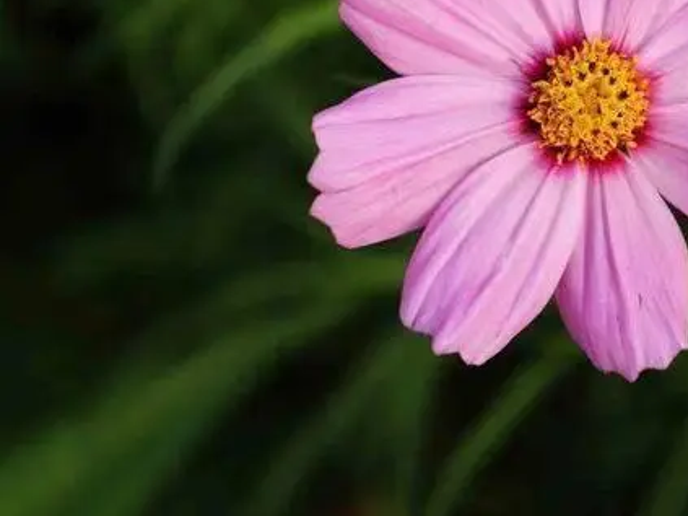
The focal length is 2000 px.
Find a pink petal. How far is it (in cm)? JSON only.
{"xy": [628, 277], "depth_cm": 23.8}
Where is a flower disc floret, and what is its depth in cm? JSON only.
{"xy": [589, 103], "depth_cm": 24.9}
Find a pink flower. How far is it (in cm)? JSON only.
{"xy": [573, 103], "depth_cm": 24.9}
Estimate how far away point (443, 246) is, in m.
0.24
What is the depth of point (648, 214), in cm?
24.3
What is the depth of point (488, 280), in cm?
23.9
